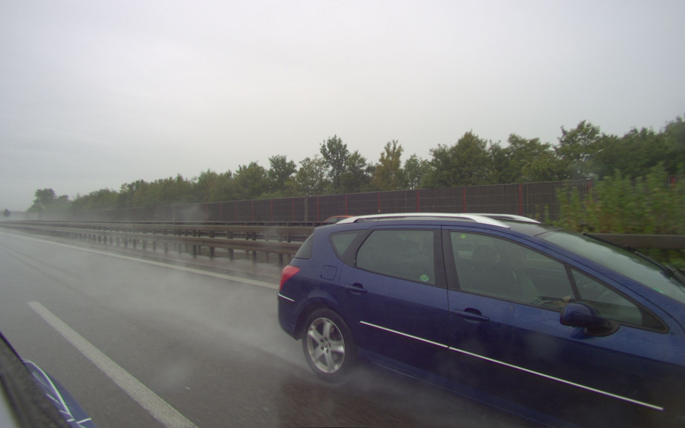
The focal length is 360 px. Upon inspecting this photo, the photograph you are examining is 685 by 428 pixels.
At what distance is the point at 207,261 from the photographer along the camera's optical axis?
39.2 ft

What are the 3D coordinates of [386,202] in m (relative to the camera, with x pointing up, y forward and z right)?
(0.88, 32.46, 4.45)

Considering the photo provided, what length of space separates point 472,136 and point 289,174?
89.6ft

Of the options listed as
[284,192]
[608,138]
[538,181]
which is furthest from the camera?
[284,192]

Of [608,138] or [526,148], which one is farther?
[526,148]

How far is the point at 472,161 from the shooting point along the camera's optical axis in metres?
29.9

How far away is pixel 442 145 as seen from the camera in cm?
2962

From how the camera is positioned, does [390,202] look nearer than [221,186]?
Yes

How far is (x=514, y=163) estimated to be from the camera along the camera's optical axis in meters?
28.5

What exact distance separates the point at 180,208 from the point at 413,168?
42.5 m

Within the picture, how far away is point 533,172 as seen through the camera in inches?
1014

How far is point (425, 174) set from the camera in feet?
118

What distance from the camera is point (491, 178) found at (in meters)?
28.1

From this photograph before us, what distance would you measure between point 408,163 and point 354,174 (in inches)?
253

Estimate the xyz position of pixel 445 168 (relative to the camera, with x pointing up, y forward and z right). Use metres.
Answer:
(3.62, 29.68, 9.01)

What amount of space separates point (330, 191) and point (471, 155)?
50.0 ft

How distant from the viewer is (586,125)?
1033 inches

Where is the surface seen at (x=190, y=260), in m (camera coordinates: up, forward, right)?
(-1.62, 12.35, -5.10)

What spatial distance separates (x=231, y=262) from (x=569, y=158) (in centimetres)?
2408

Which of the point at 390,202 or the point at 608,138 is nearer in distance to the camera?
the point at 608,138

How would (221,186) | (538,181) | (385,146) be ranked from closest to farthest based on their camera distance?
1. (538,181)
2. (385,146)
3. (221,186)

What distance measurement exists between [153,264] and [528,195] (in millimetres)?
23655

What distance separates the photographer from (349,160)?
39218 millimetres
